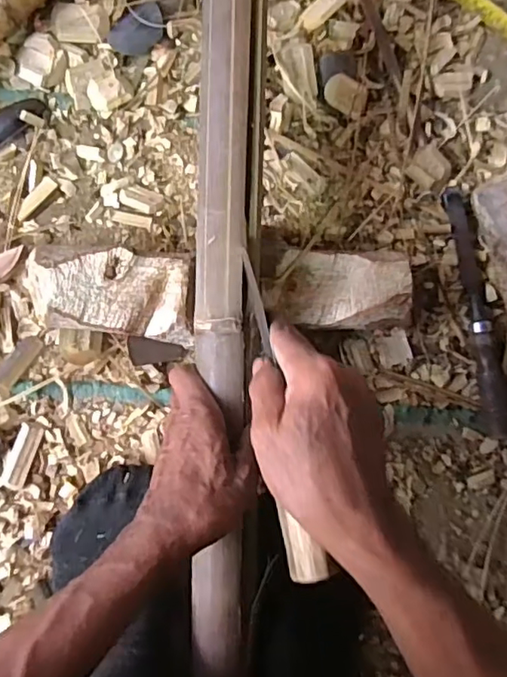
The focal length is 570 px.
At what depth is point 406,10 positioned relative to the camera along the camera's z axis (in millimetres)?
568

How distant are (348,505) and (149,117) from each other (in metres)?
0.394

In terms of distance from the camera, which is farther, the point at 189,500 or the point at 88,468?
the point at 88,468

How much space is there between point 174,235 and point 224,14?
0.198 meters

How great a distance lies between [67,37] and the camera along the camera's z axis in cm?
52.0

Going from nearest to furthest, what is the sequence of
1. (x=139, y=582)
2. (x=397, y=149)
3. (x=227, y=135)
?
(x=139, y=582) < (x=227, y=135) < (x=397, y=149)

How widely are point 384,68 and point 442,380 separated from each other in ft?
1.037

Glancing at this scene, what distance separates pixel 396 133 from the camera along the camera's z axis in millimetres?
565

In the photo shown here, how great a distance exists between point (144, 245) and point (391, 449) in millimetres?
303

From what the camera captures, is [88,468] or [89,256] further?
[88,468]

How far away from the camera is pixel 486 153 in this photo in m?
0.583

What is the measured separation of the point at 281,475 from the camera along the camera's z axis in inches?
13.96

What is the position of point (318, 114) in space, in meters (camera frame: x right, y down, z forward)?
(0.063, -0.223, 0.553)

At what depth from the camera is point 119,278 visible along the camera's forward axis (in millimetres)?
481

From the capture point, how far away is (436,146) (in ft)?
1.890

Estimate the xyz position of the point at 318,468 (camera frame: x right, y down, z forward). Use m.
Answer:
(0.036, 0.073, 0.343)

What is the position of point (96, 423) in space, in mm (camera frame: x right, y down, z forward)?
(-145, 77, 526)

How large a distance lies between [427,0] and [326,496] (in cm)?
52.0

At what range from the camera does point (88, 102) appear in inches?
20.70

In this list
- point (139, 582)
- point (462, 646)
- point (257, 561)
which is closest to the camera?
point (462, 646)

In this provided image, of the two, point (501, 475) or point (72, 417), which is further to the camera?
point (501, 475)

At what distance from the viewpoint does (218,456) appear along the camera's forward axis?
1.386ft

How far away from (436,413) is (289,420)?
0.889 feet
